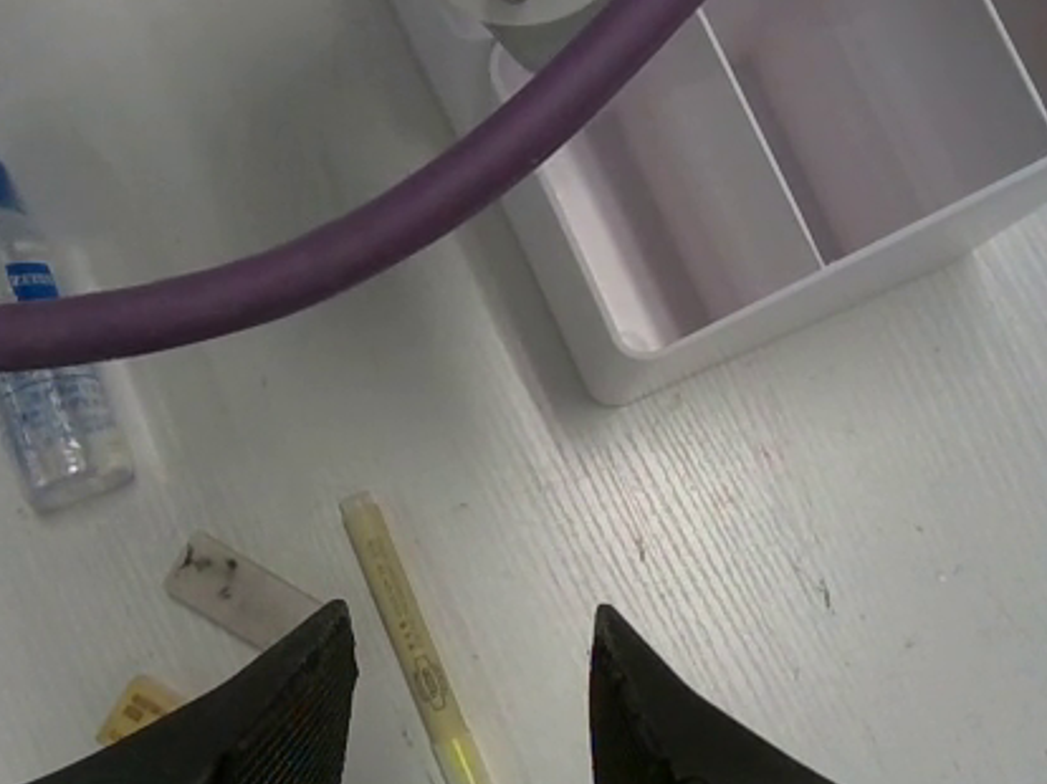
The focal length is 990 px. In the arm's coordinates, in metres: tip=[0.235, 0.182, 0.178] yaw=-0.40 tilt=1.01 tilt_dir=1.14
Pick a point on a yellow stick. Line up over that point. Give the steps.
Yellow stick: at (431, 671)
Where the gripper would land: (473, 634)
Error right in the picture ≈ -0.012 m
Error up in the picture ≈ -0.012 m
Picture right, in the arm's axes = (cos(yaw), sin(yaw)) = (cos(-0.40), sin(-0.40)) = (0.921, -0.389)
Picture up, in the arm's axes = (-sin(yaw), cos(yaw)) = (0.389, 0.921)
Move = error right × picture right + error up × picture up = -0.012 × (0.921, -0.389) + (-0.012) × (0.389, 0.921) = (-0.016, -0.006) m
New position = tip + move = (0.235, 0.182) + (-0.016, -0.006) = (0.219, 0.176) m
Distance to move = √((-0.016)² + (-0.006)²) = 0.017 m
Lined up before moving (within 0.02 m)? 0.017 < 0.02, so yes
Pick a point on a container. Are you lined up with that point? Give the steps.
Container: at (891, 150)
Where the gripper would land: (473, 634)
Error right in the picture ≈ 0.115 m
Error up in the picture ≈ 0.132 m
Picture right, in the arm's axes = (cos(yaw), sin(yaw)) = (cos(-0.40), sin(-0.40)) = (0.921, -0.389)
Picture up, in the arm's axes = (-sin(yaw), cos(yaw)) = (0.389, 0.921)
Move = error right × picture right + error up × picture up = 0.115 × (0.921, -0.389) + 0.132 × (0.389, 0.921) = (0.157, 0.077) m
New position = tip + move = (0.235, 0.182) + (0.157, 0.077) = (0.392, 0.259) m
Distance to move = √(0.157² + 0.077²) = 0.175 m
Lined up (within 0.02 m)? 0.175 ≥ 0.02, so no
